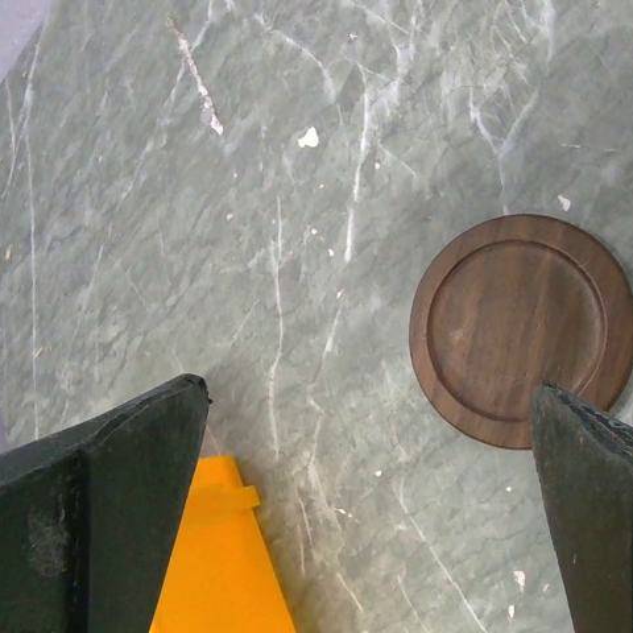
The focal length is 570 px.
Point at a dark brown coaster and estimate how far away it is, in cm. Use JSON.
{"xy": [525, 330], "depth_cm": 21.7}
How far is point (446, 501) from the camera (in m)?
0.233
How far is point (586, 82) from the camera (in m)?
0.218
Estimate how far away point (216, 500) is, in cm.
25.7
